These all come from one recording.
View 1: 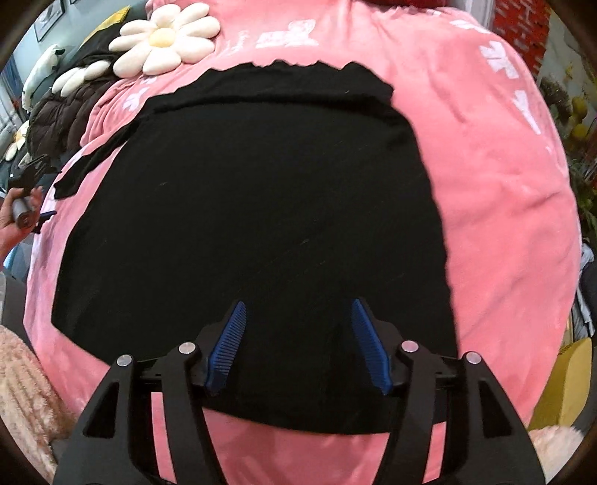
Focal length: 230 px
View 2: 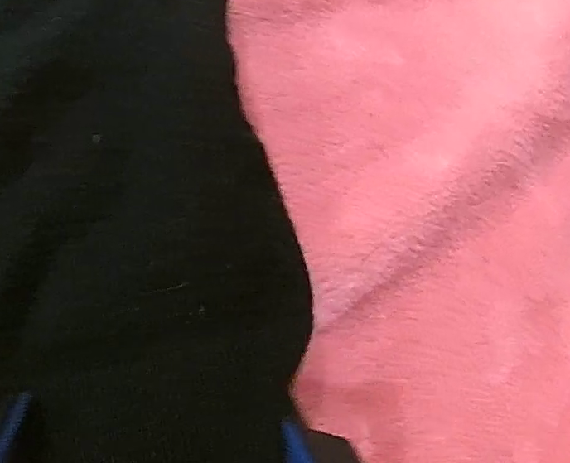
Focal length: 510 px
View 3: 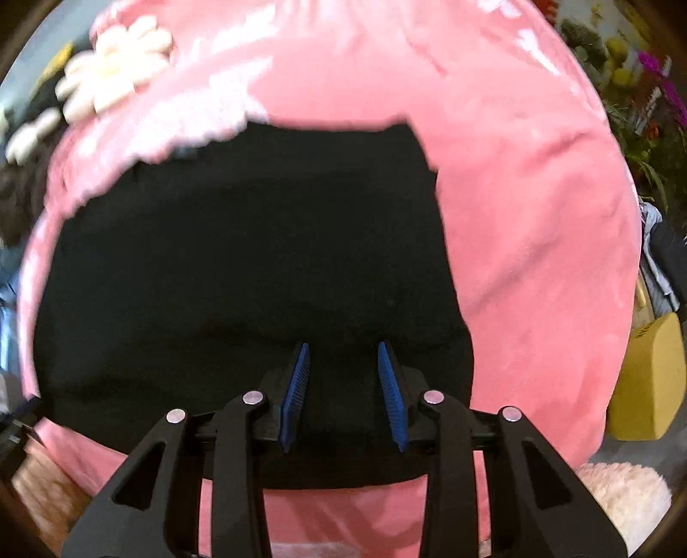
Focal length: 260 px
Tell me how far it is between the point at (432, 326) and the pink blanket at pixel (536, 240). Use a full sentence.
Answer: The distance of the point at (432, 326) from the pink blanket at pixel (536, 240) is about 13.0 cm.
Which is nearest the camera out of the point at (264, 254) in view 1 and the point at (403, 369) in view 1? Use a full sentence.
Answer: Between the point at (264, 254) in view 1 and the point at (403, 369) in view 1, the one more in the foreground is the point at (403, 369) in view 1.
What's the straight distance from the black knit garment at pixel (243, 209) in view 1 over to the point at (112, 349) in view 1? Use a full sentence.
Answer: A string stretched from the black knit garment at pixel (243, 209) in view 1 to the point at (112, 349) in view 1 would measure 17.8 cm.
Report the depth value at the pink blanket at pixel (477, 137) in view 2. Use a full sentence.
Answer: The pink blanket at pixel (477, 137) in view 2 is at a depth of 16.5 cm.
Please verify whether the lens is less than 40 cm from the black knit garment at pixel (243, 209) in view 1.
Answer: Yes.
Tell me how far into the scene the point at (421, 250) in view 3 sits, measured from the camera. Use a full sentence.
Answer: The z-distance from the camera to the point at (421, 250) in view 3 is 15.6 cm.
